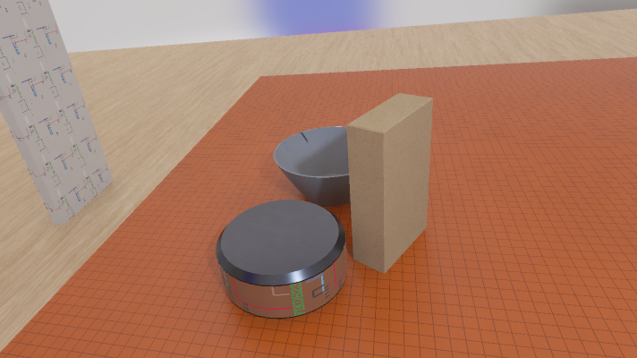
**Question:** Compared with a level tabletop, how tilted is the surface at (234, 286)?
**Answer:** 90°.

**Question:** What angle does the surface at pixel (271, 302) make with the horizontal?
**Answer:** 90°.

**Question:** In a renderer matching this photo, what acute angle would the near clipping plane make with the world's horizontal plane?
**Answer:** 59°.

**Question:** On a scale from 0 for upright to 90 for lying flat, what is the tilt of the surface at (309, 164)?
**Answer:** 30°.

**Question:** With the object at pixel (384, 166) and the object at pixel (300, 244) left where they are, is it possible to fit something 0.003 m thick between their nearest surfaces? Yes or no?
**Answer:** Yes.

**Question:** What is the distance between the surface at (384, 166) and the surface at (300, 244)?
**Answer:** 0.071 m.

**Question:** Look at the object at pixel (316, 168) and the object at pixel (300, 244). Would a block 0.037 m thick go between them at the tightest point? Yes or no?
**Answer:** No.

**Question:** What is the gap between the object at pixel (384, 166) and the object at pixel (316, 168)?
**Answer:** 0.019 m.

